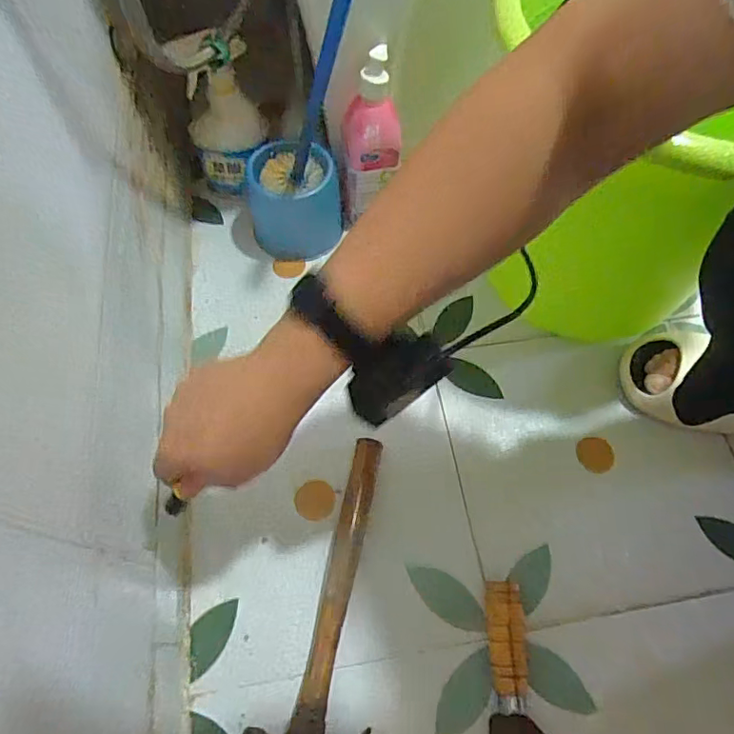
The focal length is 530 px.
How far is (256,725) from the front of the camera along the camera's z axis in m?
0.44

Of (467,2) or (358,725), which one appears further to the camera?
(467,2)

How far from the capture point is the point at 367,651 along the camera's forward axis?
1.563ft

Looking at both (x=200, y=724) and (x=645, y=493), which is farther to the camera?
(x=645, y=493)

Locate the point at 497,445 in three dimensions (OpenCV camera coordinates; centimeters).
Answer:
(14.2, 8.5, 57.2)

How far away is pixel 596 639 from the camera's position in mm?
481

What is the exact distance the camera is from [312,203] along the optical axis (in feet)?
2.03

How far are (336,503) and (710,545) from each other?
1.234 ft

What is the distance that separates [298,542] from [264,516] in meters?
0.04

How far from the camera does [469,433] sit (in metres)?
0.57

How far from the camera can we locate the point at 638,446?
0.56 metres

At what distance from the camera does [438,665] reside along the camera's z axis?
0.47 meters

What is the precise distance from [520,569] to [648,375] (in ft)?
0.85

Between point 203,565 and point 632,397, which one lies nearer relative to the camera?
point 203,565

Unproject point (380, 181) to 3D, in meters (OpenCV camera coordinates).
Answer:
(0.017, -0.223, 0.636)

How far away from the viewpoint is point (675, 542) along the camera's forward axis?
523mm

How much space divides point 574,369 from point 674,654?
0.30 meters

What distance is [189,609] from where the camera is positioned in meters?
0.48

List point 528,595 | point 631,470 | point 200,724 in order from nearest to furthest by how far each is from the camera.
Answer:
1. point 200,724
2. point 528,595
3. point 631,470

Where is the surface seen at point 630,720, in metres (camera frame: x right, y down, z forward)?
(0.227, 0.304, 0.450)

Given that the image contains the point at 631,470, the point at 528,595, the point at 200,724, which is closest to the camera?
the point at 200,724

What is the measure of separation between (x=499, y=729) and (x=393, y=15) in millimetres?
693

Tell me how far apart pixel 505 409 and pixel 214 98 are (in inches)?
19.41
